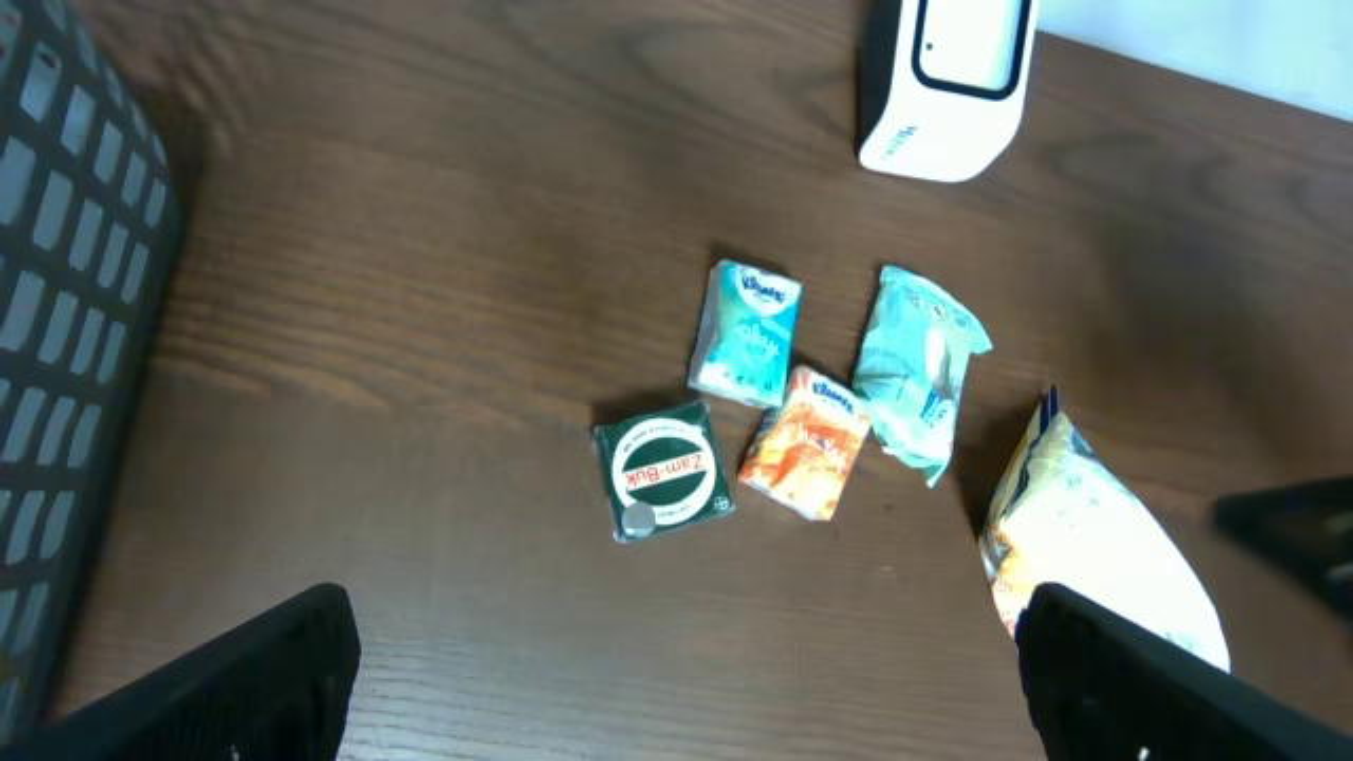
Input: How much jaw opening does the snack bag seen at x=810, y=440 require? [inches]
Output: 2.1 inches
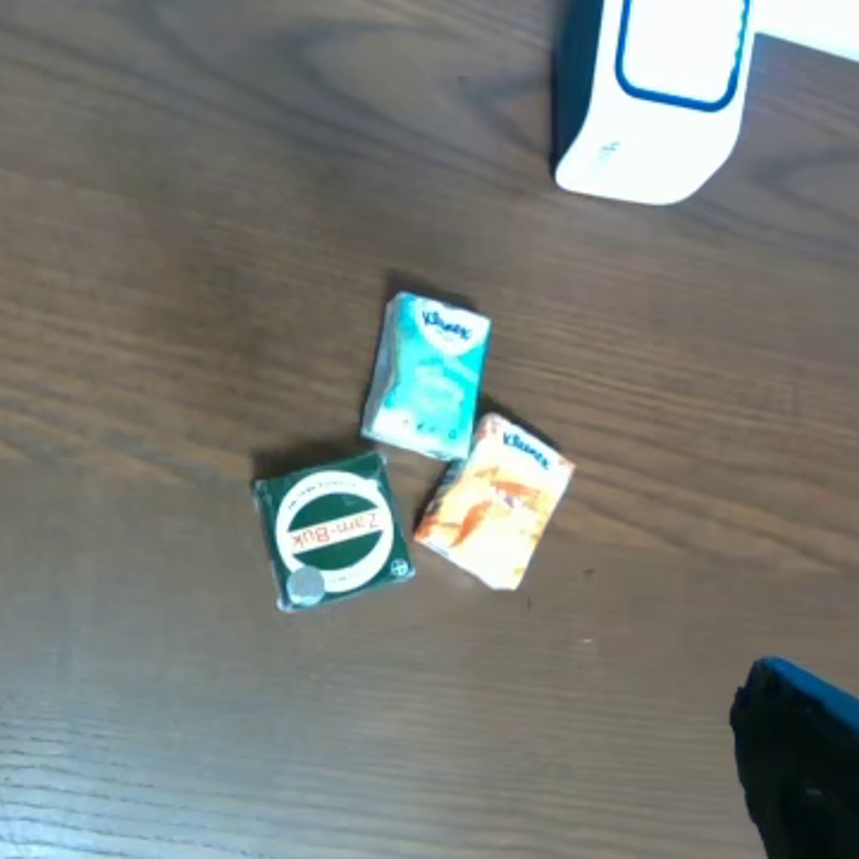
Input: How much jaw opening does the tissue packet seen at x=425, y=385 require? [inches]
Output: 2.1 inches
